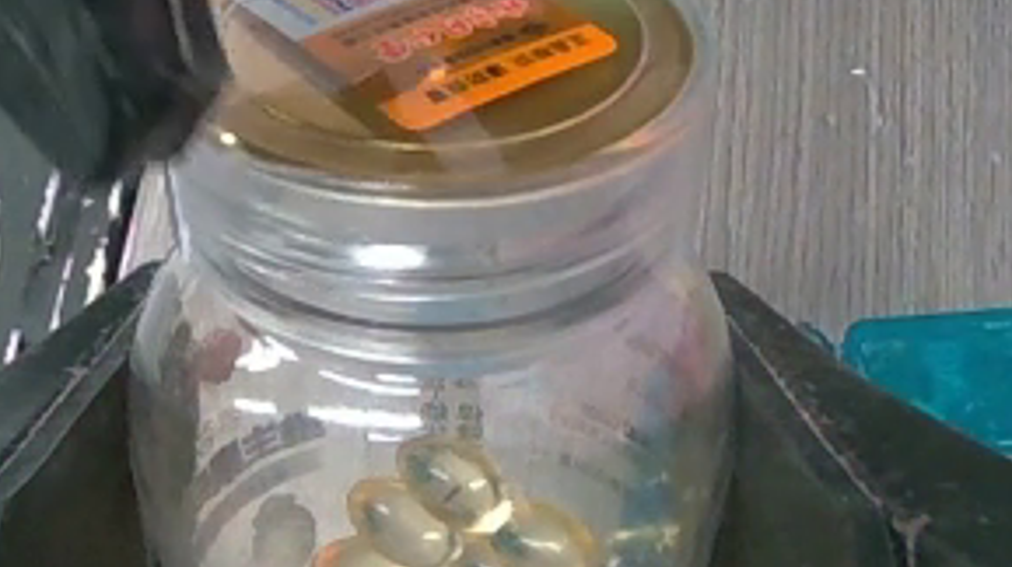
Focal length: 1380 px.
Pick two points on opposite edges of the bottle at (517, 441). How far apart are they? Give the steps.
True size ≈ 4.7 cm
Edge pixels: (134, 441), (730, 441)
Apparent size = 730 - 134 = 596 px
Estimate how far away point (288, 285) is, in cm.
9.1
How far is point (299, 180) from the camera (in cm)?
8.5
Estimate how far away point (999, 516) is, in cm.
7.9
